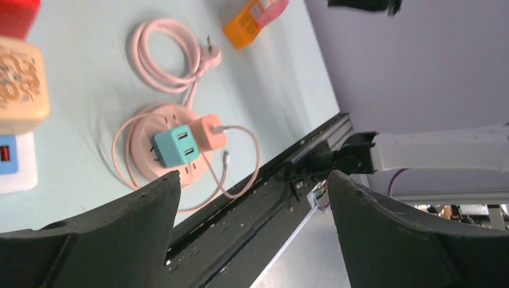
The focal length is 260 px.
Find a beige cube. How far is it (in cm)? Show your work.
Location: (20, 84)
Endpoints: (25, 41), (25, 133)
Size in the image = 133 - 41 = 92 px
Real size ≈ 6.6 cm
Distance from the camera = focal length · real size / size in the image = 260 · 6.6 / 92 = 18.7 cm
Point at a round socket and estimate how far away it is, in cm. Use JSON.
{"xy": [157, 119], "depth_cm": 30.5}
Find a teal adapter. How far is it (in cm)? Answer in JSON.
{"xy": [176, 147], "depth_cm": 26.9}
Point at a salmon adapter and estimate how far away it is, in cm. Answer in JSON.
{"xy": [210, 132], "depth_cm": 30.7}
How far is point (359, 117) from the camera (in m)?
0.806
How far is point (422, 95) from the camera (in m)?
0.688
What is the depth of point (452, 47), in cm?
61.6
